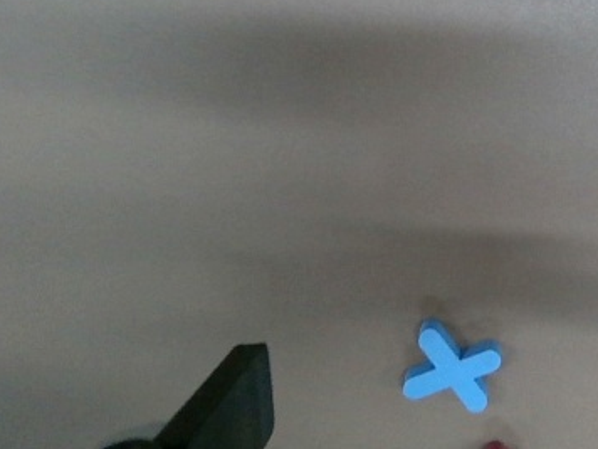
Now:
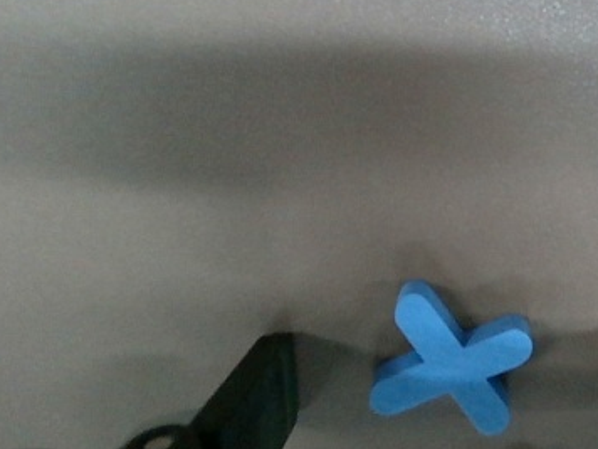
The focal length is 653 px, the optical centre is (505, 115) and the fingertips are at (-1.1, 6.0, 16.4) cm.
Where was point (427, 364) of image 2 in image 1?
[437, 370]
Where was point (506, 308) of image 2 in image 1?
[487, 335]
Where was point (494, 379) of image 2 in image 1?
[478, 378]
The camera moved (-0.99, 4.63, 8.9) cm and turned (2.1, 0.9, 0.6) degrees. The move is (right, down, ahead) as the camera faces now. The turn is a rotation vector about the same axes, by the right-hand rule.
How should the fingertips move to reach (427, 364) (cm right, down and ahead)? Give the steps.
Match in image 1: (437, 370)
Lens distortion: small
With the camera's turn undone = (437, 370) rotated by (-2.1, -0.9, -0.6) degrees = (428, 399)
Shift in y = 399 - 364 = 35 px
Pixels from centre = 399 - 115 = 284 px
Depth = (focal length * move down - pixels from centre * move ahead) / shift = (653 * 4.63 - 284 * 8.9) / 35 = (3023.39 - 2527.6) / 35 = 495.79 / 35 = 14.2 cm
Right of the camera = (x - centre x) * depth / focal length = (427 - 505) * 14.2 / 653 = -1.7 cm
Down from the camera = (y - centre y) * depth / focal length = (364 - 115) * 14.2 / 653 = 5.4 cm
Offset = (right, down, depth) - fingertips = (-1.7, 5.4, 14.2) - (-1.1, 6.0, 16.4) = (-0.6, -0.6, -2.2) cm
Between the fingers? yes
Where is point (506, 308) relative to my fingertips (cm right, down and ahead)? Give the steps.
Match in image 1: (487, 335)
Lens distortion: small
With the camera's turn undone = (487, 335) rotated by (-2.1, -0.9, -0.6) degrees = (479, 362)
Shift in y = 362 - 308 = 54 px
Pixels from centre = 362 - 115 = 247 px
Depth = (focal length * move down - pixels from centre * move ahead) / shift = (653 * 4.63 - 247 * 8.9) / 54 = (3023.39 - 2198.3) / 54 = 825.09 / 54 = 15.3 cm
Right of the camera = (x - centre x) * depth / focal length = (506 - 505) * 15.3 / 653 = 0.0 cm
Down from the camera = (y - centre y) * depth / focal length = (308 - 115) * 15.3 / 653 = 4.5 cm
Offset = (right, down, depth) - fingertips = (0.0, 4.5, 15.3) - (-1.1, 6.0, 16.4) = (1.1, -1.5, -1.1) cm
Between the fingers? maybe
